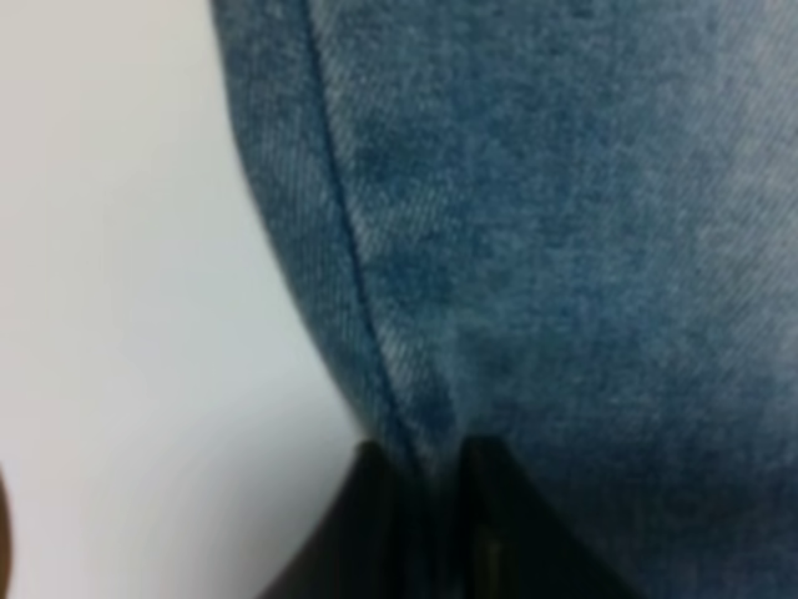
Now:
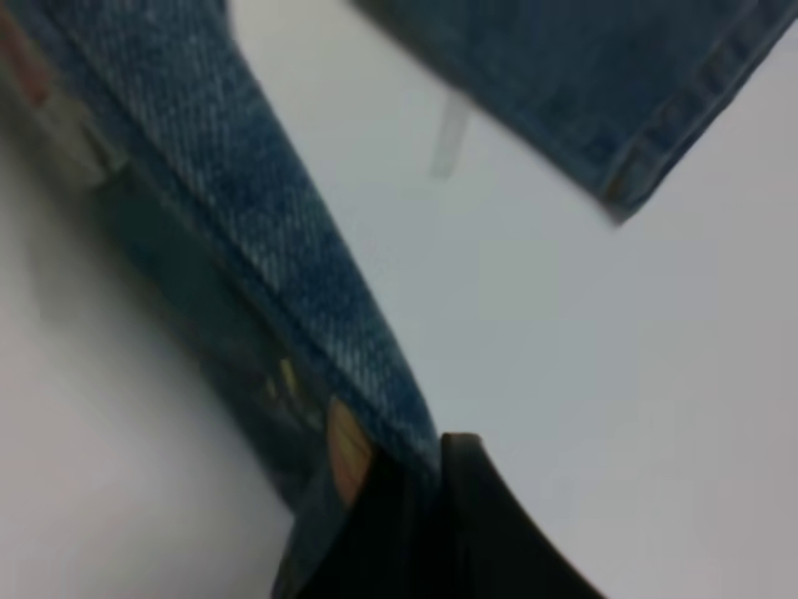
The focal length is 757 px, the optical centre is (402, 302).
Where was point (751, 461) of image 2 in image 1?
out of view
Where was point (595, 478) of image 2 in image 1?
out of view
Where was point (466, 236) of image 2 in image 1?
out of view
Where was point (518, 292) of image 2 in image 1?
out of view
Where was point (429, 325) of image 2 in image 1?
out of view
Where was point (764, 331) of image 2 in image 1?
out of view
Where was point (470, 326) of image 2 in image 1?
out of view
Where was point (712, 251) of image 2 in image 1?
out of view
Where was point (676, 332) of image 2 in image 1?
out of view
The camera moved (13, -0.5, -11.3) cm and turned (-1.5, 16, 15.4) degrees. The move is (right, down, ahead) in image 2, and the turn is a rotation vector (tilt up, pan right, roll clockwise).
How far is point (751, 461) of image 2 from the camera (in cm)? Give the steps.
Same point in image 1: out of view, so can't triangulate
Estimated depth ≈ 40.2 cm
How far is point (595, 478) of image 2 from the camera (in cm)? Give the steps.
Same point in image 1: out of view, so can't triangulate
Estimated depth ≈ 35.9 cm
